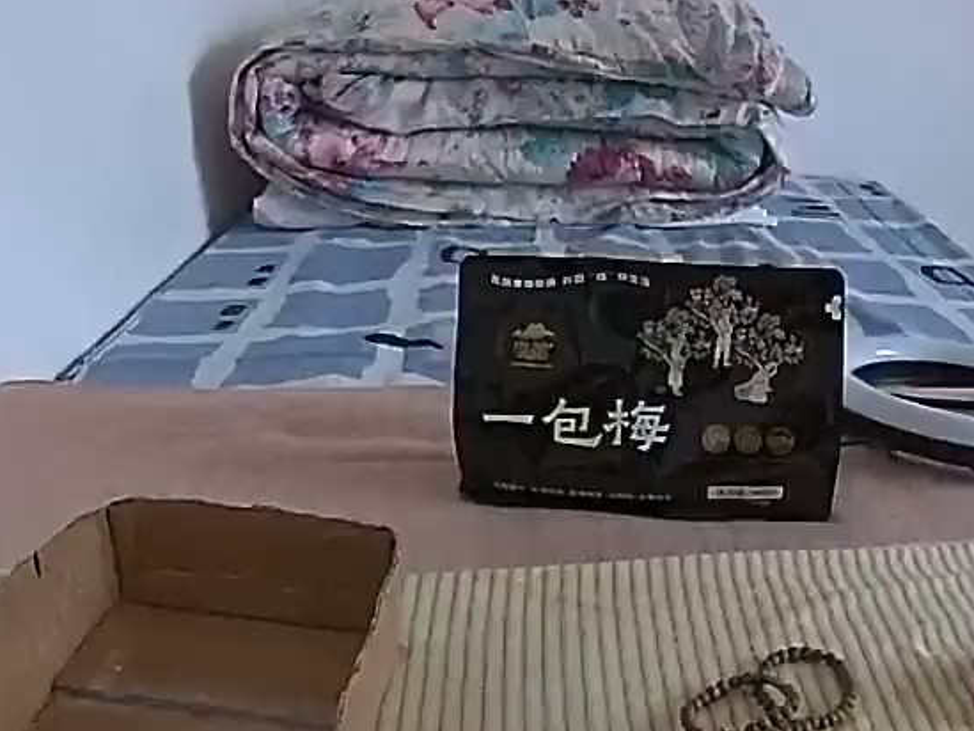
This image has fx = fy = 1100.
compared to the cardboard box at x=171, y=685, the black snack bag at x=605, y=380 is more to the right in this shot.
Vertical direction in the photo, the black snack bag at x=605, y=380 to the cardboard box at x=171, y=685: down.
